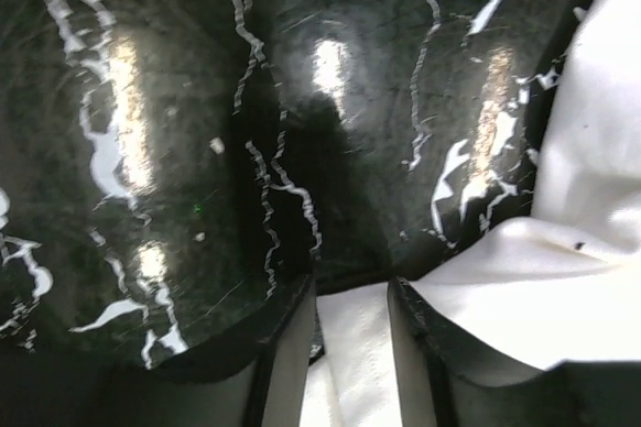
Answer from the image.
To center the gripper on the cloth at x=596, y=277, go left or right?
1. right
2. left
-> 1. right
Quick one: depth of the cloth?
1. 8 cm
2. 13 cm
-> 2. 13 cm
